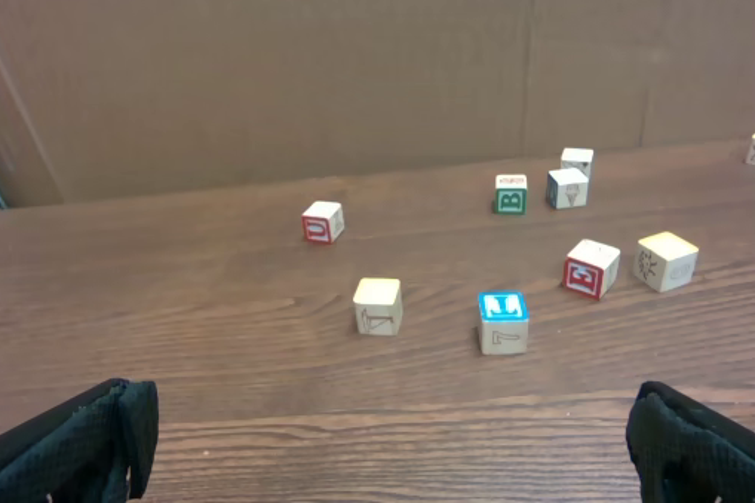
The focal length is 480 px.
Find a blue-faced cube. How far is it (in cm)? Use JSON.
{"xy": [506, 318], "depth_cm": 31.2}
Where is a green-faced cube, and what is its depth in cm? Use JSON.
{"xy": [512, 183], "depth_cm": 47.6}
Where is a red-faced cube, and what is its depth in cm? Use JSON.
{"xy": [591, 266], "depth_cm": 35.1}
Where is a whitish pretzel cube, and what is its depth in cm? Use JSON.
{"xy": [666, 255], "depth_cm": 35.0}
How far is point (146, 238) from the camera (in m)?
0.527
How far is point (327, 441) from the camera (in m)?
0.281
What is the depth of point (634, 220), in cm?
45.1
